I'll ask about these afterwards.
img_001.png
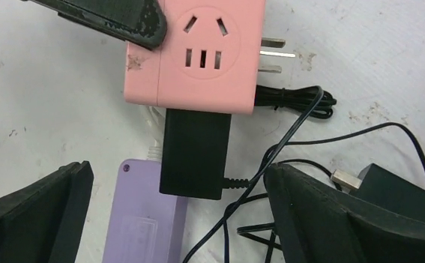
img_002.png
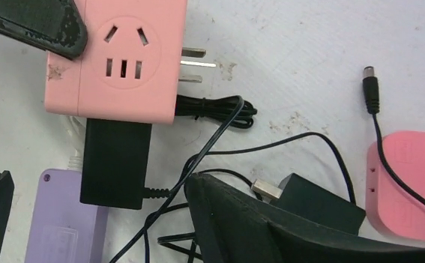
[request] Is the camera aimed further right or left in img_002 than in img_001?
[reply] Right
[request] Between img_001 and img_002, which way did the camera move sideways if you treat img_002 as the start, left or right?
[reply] Left
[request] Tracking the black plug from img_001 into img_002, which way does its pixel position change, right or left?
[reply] Left
